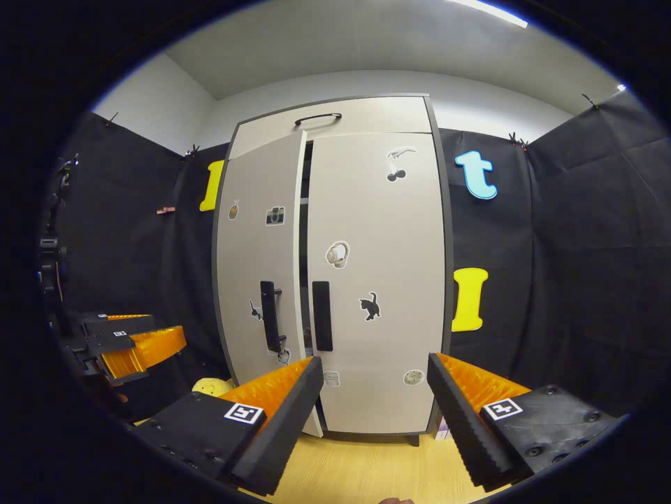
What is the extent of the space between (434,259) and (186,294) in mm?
1170

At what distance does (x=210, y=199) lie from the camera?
0.99m

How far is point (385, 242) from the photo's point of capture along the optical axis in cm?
40.7

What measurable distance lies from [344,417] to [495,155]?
1.39 meters

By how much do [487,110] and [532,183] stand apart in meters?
0.68

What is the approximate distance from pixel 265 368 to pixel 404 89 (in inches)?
74.01

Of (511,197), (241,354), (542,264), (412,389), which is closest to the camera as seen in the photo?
(412,389)

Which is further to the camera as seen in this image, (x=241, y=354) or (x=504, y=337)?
(x=504, y=337)

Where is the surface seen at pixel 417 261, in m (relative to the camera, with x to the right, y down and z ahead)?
(0.150, 0.019, 0.391)

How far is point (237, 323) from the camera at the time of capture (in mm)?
463

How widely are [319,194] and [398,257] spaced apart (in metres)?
0.21

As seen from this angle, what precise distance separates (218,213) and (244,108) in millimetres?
1489

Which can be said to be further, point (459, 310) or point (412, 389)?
point (459, 310)

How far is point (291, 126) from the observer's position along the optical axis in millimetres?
481

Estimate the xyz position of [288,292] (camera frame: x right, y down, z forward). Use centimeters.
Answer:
(-8.2, 7.7, 37.4)

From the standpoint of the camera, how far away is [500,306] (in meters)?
0.82

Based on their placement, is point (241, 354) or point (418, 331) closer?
point (418, 331)

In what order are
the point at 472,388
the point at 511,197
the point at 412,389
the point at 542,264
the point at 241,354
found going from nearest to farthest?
the point at 472,388 < the point at 412,389 < the point at 241,354 < the point at 542,264 < the point at 511,197

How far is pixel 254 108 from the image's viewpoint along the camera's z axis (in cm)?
131.1

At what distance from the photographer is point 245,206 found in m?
0.45

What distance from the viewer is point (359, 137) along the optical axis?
0.43 meters

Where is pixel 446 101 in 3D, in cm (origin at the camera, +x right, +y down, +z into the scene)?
(65.0, -110.1, 98.9)

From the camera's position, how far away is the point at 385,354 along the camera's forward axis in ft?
1.29
